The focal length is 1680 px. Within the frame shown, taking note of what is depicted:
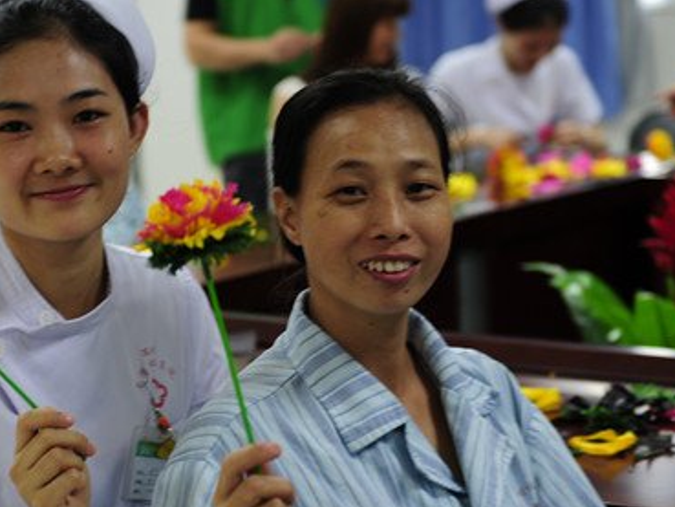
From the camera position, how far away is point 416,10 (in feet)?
24.3

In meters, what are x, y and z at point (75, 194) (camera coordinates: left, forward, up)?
(0.24, 1.55, 0.05)

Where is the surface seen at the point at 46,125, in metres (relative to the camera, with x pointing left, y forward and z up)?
(0.27, 1.55, 0.12)

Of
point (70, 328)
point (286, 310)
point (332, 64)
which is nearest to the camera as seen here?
point (70, 328)

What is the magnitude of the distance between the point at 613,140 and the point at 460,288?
3582mm

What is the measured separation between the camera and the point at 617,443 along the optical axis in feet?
6.85

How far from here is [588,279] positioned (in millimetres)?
3070

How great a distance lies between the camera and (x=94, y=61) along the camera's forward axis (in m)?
1.58

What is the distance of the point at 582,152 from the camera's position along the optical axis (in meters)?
5.12

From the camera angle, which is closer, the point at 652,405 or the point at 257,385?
the point at 257,385

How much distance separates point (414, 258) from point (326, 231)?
0.09m

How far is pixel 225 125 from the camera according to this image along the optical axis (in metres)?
4.81

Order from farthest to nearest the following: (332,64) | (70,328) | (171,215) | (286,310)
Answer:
(332,64), (286,310), (70,328), (171,215)

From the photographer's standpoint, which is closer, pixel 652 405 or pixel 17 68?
pixel 17 68

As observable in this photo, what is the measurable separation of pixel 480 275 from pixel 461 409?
86.7 inches

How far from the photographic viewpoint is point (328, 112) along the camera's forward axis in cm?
163

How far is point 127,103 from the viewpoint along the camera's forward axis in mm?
1636

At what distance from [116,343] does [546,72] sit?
400 centimetres

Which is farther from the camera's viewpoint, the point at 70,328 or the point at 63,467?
the point at 70,328

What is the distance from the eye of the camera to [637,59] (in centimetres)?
704

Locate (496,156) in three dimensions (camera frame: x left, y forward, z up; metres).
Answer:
(-0.39, 4.14, 0.24)

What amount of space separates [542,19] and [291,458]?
12.7ft

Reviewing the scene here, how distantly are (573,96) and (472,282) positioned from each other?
1934 mm
